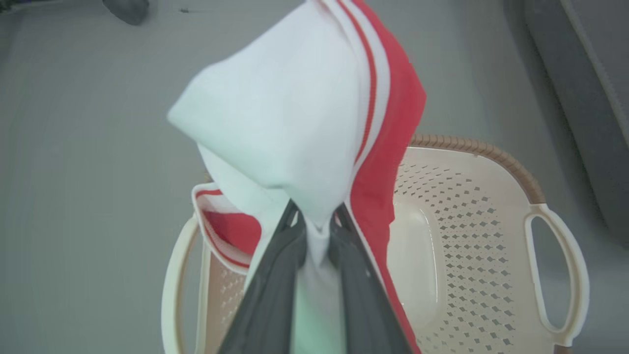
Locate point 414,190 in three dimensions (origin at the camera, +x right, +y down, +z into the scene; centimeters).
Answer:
(14.4, 0.3, 34.7)

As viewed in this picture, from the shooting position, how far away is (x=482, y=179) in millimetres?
255

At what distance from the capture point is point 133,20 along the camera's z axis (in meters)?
0.39

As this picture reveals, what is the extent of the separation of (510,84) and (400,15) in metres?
0.24

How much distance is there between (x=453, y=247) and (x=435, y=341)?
0.374 feet

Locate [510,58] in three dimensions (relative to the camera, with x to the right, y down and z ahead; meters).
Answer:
(0.371, -0.247, 0.437)

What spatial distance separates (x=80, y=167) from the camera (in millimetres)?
334

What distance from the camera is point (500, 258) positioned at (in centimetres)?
24.4

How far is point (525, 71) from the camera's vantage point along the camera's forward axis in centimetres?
43.3

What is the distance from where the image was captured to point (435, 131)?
396 millimetres

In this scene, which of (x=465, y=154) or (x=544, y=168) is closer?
(x=465, y=154)

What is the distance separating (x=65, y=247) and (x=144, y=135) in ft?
0.62

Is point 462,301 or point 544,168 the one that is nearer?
point 462,301

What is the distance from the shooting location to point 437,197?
0.32 metres

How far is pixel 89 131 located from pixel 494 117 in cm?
66.1

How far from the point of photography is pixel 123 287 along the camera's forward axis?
1.025 ft

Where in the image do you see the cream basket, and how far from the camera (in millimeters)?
(491, 155), 235 millimeters

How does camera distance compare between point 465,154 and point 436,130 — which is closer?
point 465,154
